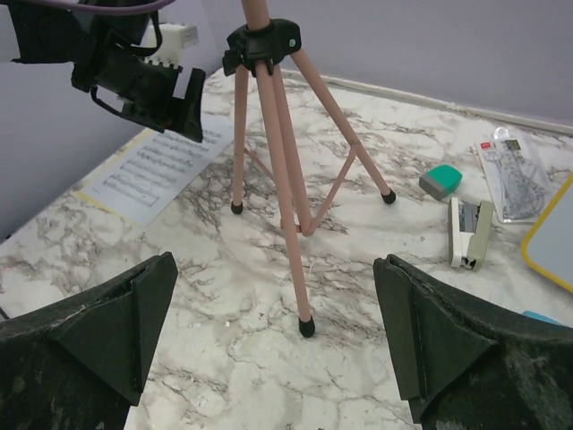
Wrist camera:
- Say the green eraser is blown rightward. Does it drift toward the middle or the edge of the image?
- the edge
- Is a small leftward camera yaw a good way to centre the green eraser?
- no
